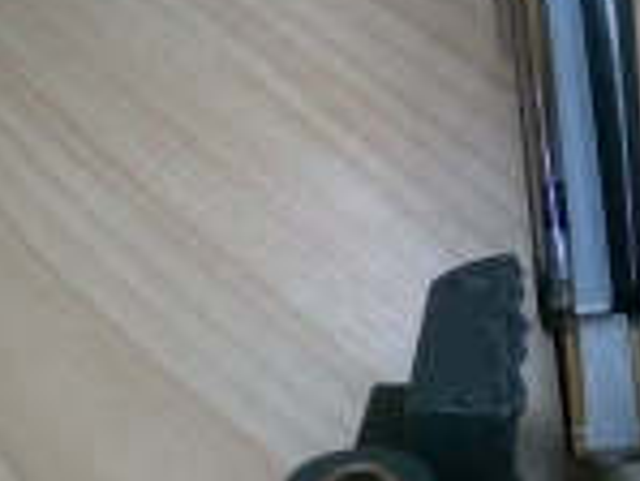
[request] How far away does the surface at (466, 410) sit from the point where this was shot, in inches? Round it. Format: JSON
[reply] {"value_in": 3}
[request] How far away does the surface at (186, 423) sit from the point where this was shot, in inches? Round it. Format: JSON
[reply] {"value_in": 5}
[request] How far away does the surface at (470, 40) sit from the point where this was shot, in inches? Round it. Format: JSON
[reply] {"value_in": 6}
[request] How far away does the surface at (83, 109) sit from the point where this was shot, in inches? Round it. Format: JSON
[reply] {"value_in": 6}
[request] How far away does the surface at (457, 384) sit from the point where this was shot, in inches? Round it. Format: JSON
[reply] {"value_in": 3}
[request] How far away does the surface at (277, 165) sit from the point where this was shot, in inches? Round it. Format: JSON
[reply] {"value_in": 6}
